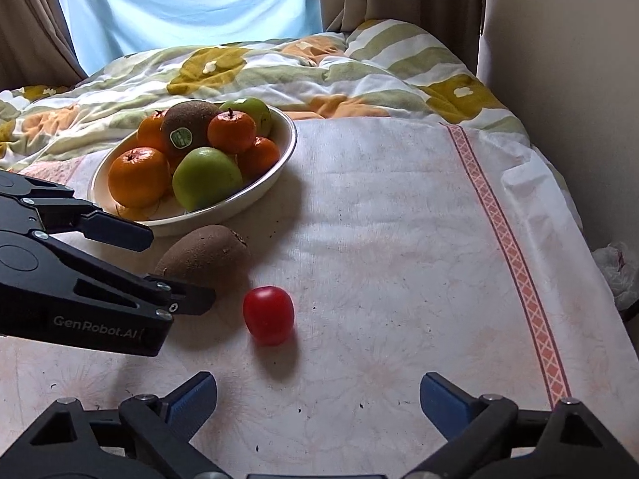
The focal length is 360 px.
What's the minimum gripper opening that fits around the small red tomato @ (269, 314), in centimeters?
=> About 3.0 centimeters.
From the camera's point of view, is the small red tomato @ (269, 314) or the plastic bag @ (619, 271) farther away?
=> The plastic bag.
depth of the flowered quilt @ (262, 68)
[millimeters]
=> About 776 millimeters.
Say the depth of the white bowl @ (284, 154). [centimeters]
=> About 27.5 centimeters.
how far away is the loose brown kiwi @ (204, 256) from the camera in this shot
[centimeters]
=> About 21.5 centimeters.
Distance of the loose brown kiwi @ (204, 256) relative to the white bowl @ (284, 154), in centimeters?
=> About 11.5 centimeters.
